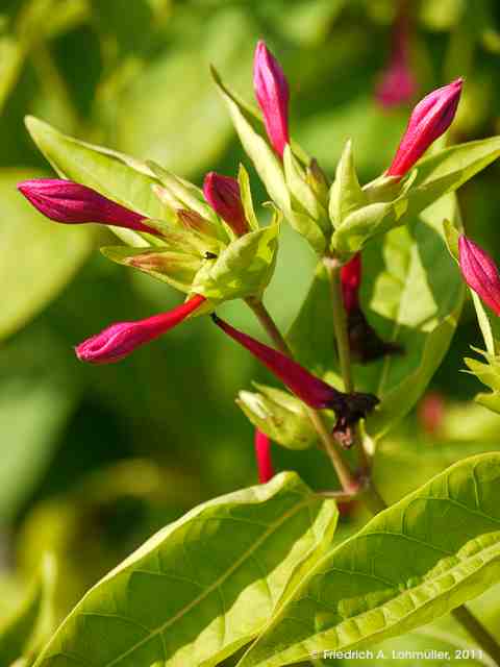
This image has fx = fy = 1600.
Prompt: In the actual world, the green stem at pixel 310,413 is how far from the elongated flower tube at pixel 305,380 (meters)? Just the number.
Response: 0.010

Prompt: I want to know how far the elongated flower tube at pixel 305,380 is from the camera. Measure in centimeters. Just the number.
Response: 29.5

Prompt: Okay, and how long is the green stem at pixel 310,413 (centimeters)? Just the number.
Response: 4.1

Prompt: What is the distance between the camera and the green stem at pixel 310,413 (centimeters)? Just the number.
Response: 30.3

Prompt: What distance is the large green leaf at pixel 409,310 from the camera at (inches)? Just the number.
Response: 13.3

